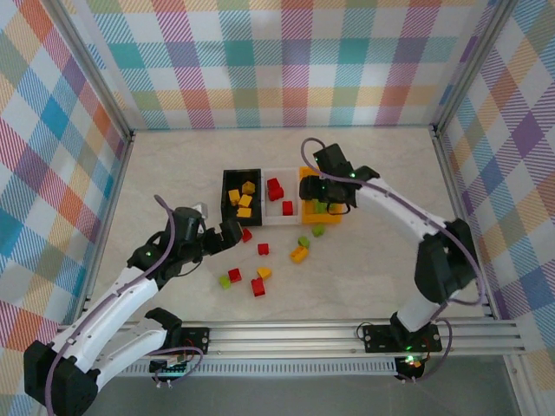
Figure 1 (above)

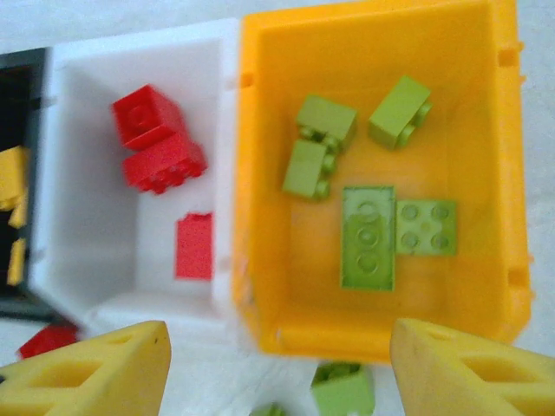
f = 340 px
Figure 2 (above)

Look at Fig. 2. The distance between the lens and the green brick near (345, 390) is 18.8 cm.
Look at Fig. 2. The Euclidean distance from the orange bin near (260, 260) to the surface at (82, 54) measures 15.6 cm.
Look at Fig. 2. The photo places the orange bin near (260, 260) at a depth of 17.0 cm.
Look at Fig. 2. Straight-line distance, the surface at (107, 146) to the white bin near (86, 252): 7.2 cm.
